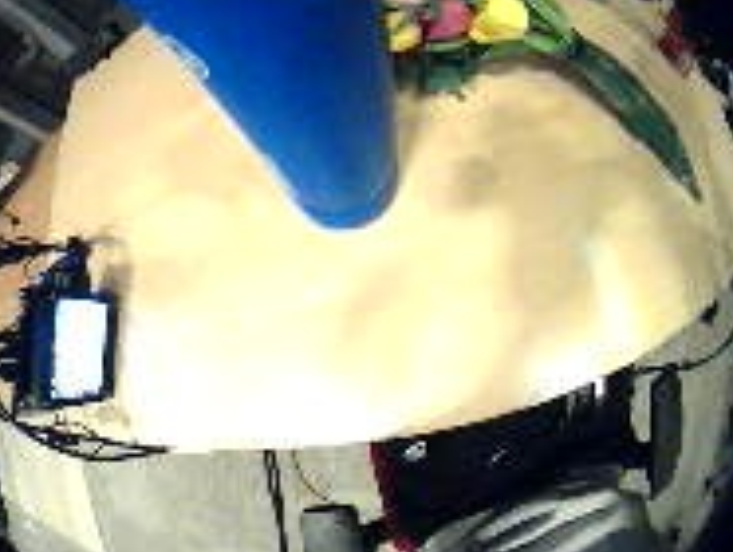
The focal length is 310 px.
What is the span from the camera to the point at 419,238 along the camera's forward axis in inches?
10.30

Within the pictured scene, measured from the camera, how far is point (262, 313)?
0.272 meters

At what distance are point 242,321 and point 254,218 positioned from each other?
10.2 centimetres

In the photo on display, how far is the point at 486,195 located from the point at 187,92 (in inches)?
14.95

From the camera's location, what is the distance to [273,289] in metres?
0.273

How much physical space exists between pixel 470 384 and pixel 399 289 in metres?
0.097

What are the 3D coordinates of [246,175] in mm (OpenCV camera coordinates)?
(-119, -107, 293)

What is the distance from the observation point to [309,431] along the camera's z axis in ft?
0.851

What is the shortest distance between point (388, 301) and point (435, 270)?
46 mm

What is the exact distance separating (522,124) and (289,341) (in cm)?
28.5

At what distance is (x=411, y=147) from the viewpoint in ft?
0.880

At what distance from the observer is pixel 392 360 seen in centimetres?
25.5

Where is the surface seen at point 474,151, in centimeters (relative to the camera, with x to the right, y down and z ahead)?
(9.7, -10.5, 25.7)

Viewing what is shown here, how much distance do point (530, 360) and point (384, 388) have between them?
12.2 centimetres

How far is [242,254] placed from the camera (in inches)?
11.15

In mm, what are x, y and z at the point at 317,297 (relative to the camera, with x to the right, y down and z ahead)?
(-42, 19, 267)

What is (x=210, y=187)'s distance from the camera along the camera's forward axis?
298 millimetres

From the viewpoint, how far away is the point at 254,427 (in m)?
0.263
